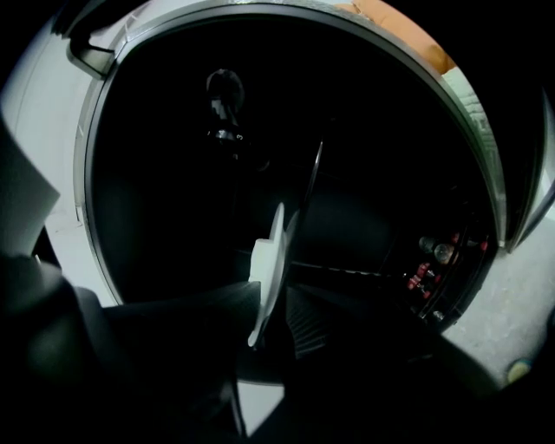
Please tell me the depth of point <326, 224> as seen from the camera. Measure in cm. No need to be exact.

37 centimetres

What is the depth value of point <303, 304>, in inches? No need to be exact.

3 inches

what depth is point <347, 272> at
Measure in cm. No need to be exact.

43 centimetres

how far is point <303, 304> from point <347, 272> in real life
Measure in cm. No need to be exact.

45 centimetres

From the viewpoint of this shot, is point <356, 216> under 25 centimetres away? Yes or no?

no

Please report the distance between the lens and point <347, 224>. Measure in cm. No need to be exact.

37 centimetres

